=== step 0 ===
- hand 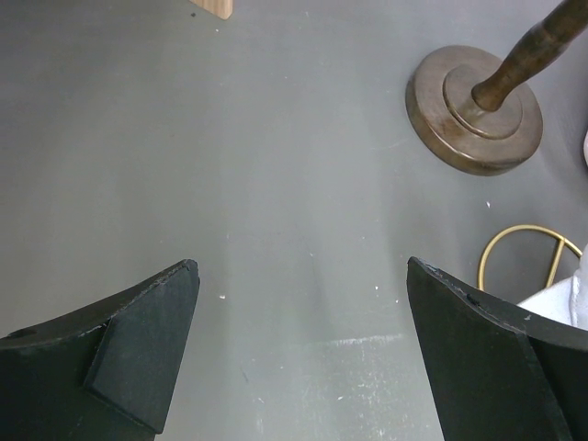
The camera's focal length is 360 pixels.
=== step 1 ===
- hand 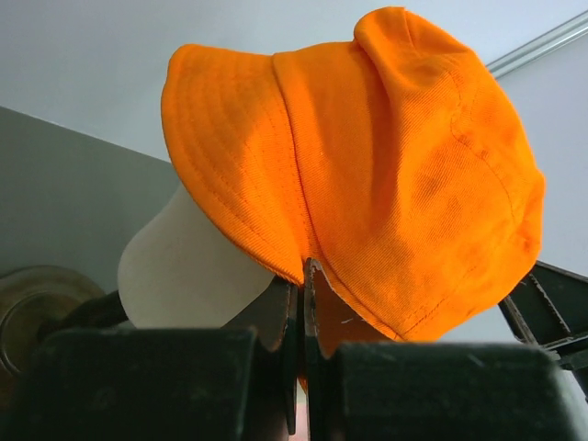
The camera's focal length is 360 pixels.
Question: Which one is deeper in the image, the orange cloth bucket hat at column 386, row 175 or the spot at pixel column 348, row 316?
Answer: The orange cloth bucket hat at column 386, row 175 lies farther out.

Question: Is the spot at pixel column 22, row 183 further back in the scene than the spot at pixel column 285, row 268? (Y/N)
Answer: Y.

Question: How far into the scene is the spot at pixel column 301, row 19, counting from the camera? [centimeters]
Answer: It's about 48.0 centimeters away.

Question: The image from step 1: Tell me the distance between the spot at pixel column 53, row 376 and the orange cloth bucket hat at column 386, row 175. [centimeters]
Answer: 12.6 centimeters

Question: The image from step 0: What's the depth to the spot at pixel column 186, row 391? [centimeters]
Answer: That's 25.5 centimeters.

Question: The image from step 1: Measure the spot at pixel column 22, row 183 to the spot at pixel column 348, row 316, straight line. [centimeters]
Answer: 49.7 centimeters

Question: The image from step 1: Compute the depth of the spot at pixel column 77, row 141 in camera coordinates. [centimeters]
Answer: 53.0 centimeters from the camera.

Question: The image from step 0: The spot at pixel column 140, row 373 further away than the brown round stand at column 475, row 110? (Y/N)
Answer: N.

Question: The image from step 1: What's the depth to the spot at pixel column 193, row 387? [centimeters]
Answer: About 3.1 centimeters from the camera.

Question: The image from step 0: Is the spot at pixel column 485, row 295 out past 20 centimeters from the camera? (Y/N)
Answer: N.

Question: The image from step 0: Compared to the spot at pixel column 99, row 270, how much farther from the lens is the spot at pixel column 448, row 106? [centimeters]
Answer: Depth difference is 9.6 centimeters.

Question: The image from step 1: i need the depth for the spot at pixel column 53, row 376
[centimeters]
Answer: The camera is 3.2 centimeters from the spot at pixel column 53, row 376.

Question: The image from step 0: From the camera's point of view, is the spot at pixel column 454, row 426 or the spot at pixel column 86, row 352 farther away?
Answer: The spot at pixel column 454, row 426 is further.

